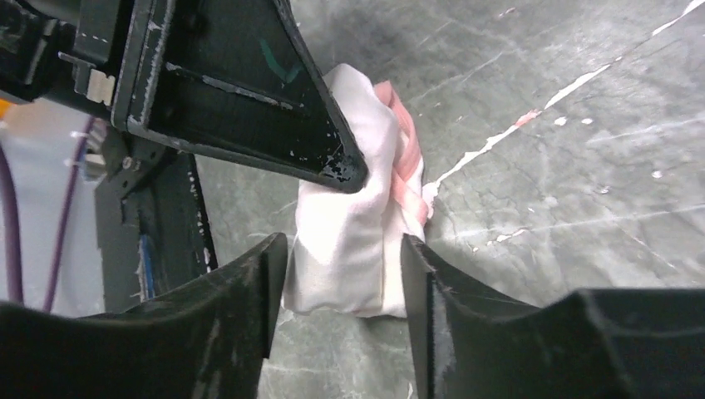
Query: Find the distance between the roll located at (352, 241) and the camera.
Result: Roughly 14.0 centimetres.
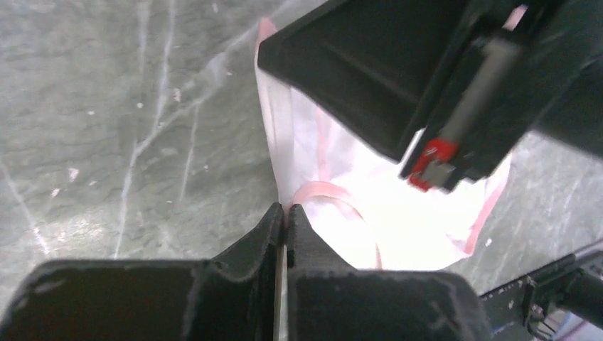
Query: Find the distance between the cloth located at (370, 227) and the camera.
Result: Roughly 25.5 centimetres.
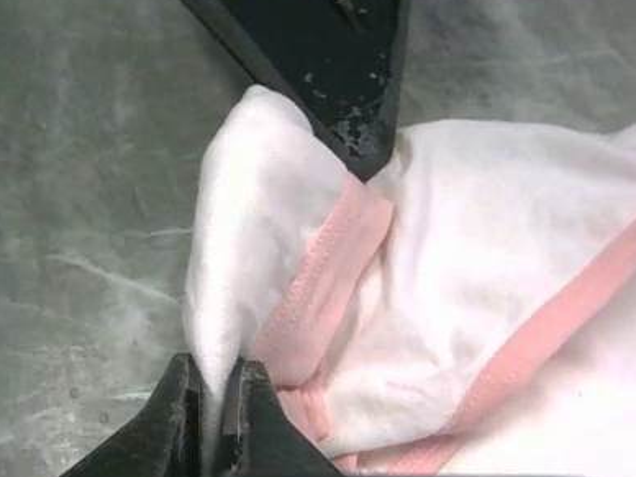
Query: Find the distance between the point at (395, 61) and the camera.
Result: Roughly 16.5 centimetres.
